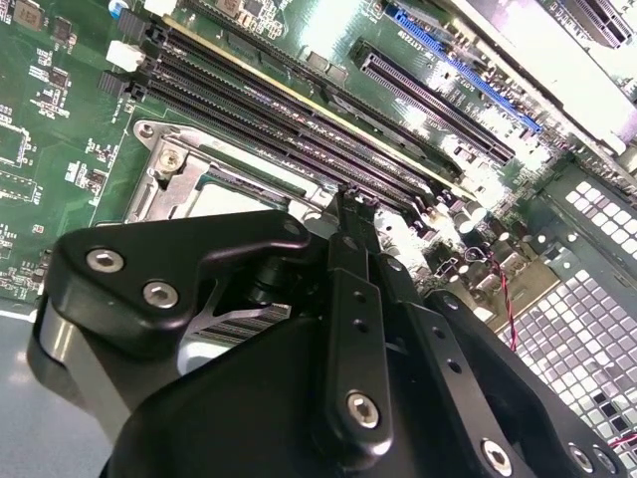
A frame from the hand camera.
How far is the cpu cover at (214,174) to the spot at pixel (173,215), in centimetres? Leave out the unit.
2.7
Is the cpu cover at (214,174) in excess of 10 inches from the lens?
No
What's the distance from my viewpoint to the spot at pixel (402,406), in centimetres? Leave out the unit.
7.6
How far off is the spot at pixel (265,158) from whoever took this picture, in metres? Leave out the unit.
0.172
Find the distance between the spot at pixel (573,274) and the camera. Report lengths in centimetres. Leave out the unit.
20.5
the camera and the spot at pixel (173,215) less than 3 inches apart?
No
